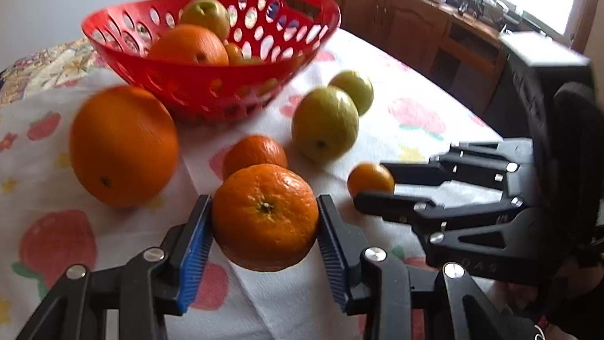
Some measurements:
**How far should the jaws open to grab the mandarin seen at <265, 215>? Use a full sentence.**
The breadth of the mandarin seen at <265, 215> is about 4.1 centimetres.

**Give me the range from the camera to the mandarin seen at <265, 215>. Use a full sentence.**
Relative to the camera, the mandarin seen at <265, 215> sits at a depth of 9.6 centimetres.

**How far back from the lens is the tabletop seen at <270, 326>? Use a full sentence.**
The estimated depth of the tabletop seen at <270, 326> from the camera is 12.4 centimetres.

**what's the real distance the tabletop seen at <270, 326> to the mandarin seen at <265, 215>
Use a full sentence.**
The tabletop seen at <270, 326> and the mandarin seen at <265, 215> sit about 8.3 centimetres from each other.

